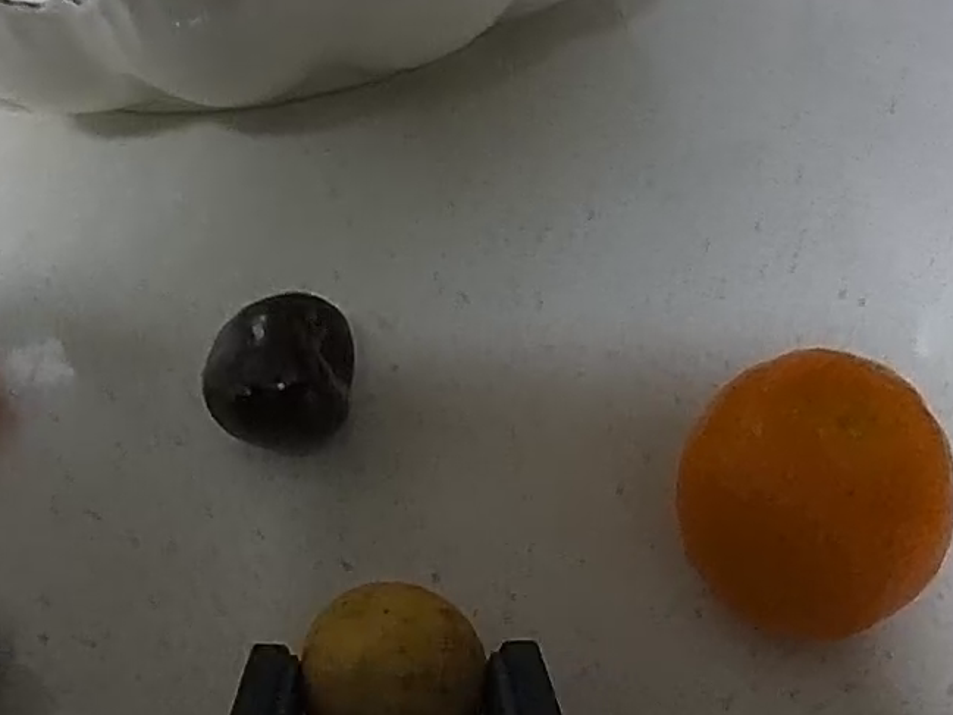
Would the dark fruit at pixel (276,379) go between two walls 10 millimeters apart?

no

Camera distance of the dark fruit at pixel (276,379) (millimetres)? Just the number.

152

